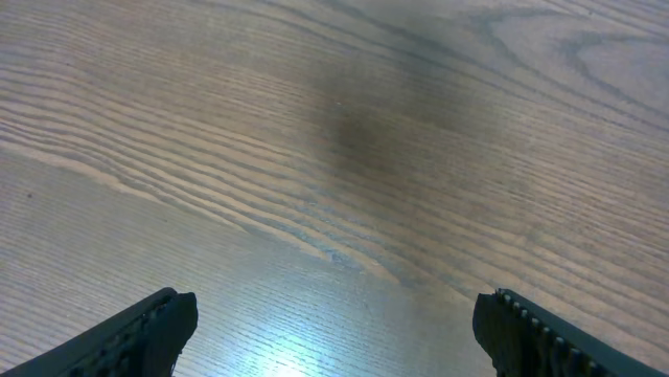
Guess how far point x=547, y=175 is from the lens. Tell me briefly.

It's roughly 29.6 cm from the lens.

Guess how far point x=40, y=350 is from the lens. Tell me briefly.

It's roughly 28.1 cm from the lens.

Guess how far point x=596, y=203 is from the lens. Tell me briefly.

It's roughly 29.0 cm from the lens.

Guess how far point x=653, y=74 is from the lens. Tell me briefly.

It's roughly 30.9 cm from the lens.

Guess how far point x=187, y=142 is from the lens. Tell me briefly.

It's roughly 30.9 cm from the lens.

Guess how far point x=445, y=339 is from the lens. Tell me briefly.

It's roughly 27.5 cm from the lens.

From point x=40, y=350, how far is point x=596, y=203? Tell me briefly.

Around 48.7 cm.

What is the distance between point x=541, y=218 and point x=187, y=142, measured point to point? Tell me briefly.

It comes to 32.0 cm.

